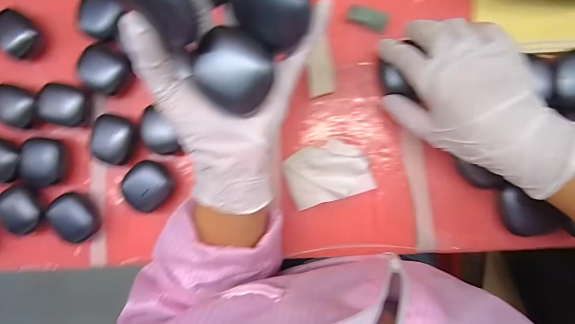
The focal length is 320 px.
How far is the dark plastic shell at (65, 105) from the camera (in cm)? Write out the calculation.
Edges: (36, 105), (87, 105)
True size ≈ 5.8 cm
Size in the image = 87 − 36 = 51 px
Distance from the camera = focal length × true size / size in the image = 320 × 5.8 / 51 = 36.4 cm
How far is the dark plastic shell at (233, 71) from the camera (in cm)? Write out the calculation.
Edges: (198, 44), (266, 95)
True size ≈ 5.6 cm
Size in the image = √((266 − 198)² + (95 − 44)²) = 85 px
Distance from the camera = focal length × true size / size in the image = 320 × 5.6 / 85 = 21.1 cm
